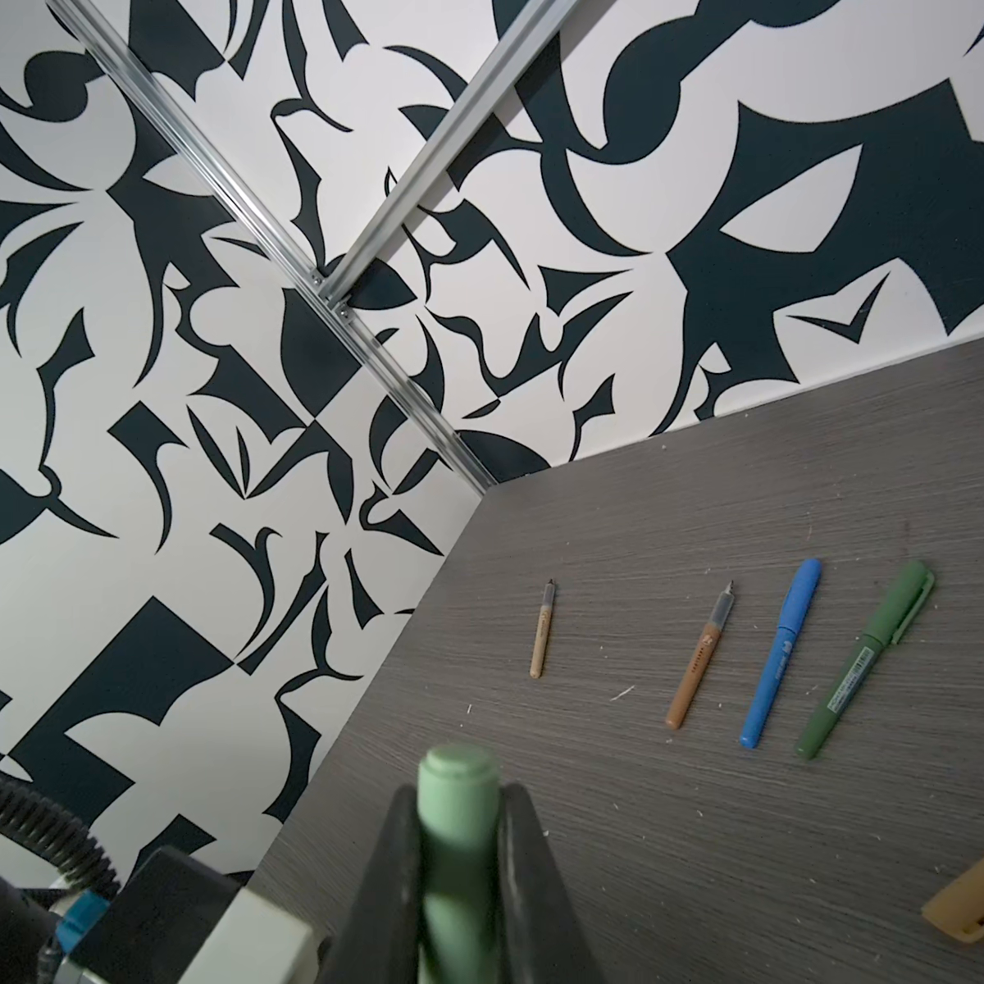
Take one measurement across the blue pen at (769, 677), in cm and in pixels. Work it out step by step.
True size ≈ 13.8 cm
Edges: (744, 746), (813, 558)
Size in the image = √((813 - 744)² + (746 - 558)²) = 200 px
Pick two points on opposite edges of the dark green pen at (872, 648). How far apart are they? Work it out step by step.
True size ≈ 13.5 cm
Edges: (804, 757), (925, 565)
Size in the image = √((925 - 804)² + (757 - 565)²) = 227 px
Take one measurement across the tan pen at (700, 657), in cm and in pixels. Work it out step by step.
True size ≈ 11.5 cm
Edges: (670, 727), (732, 587)
Size in the image = √((732 - 670)² + (727 - 587)²) = 153 px
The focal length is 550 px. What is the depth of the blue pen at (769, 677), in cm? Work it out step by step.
Depth = focal length · true size / size in the image = 550 · 13.8 / 200 = 38.0 cm
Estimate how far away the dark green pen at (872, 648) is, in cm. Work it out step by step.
Depth = focal length · true size / size in the image = 550 · 13.5 / 227 = 32.7 cm
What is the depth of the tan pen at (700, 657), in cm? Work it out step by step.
Depth = focal length · true size / size in the image = 550 · 11.5 / 153 = 41.3 cm
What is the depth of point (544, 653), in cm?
55.0
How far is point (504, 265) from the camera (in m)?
0.689
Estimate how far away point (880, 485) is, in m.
0.415
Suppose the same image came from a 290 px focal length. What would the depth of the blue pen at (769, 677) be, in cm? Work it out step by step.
Depth = focal length · true size / size in the image = 290 · 13.8 / 200 = 20.0 cm
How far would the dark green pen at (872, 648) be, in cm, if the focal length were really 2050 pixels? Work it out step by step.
Depth = focal length · true size / size in the image = 2050 · 13.5 / 227 = 121.9 cm
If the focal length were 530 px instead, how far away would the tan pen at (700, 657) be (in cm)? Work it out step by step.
Depth = focal length · true size / size in the image = 530 · 11.5 / 153 = 39.8 cm
